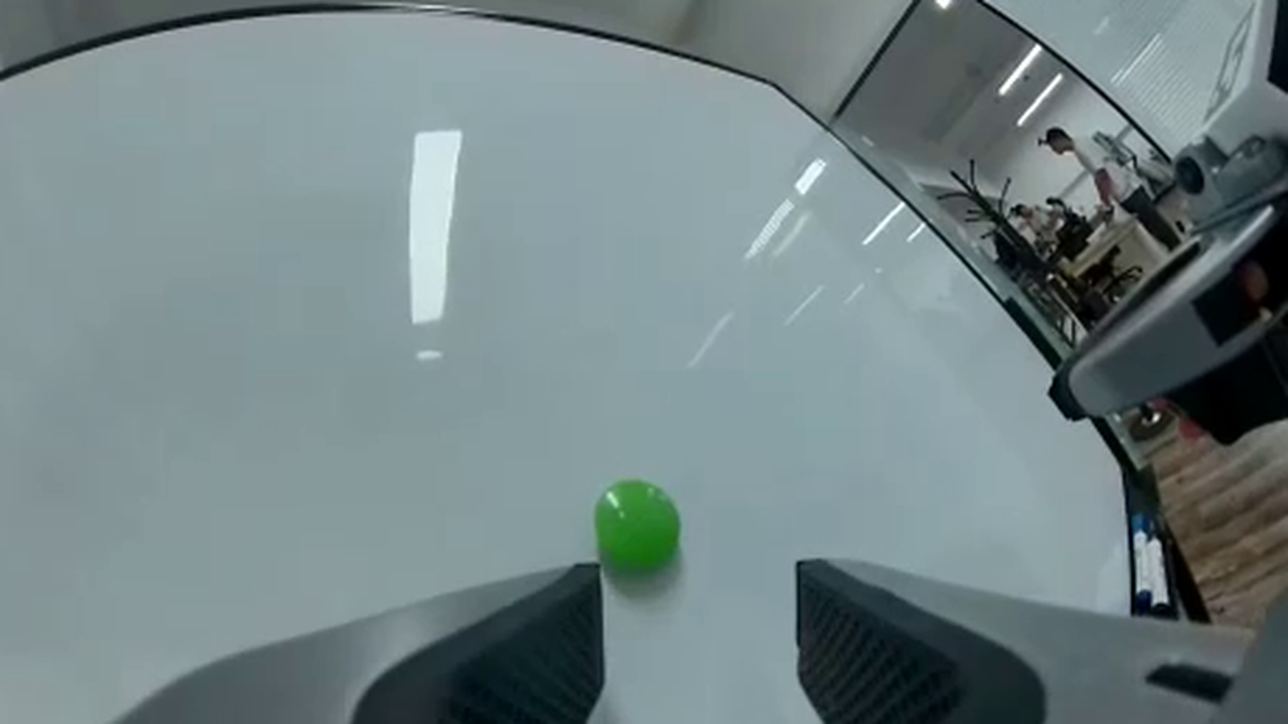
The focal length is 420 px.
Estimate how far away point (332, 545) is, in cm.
9.4
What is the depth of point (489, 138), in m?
0.234
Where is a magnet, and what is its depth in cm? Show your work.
Pixel: (638, 528)
Edge pixels: (638, 481), (638, 576)
Size in the image = 576 - 481 = 95 px
True size ≈ 3.2 cm
Distance = focal length × true size / size in the image = 420 × 3.2 / 95 = 14.1 cm
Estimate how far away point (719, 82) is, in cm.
55.0
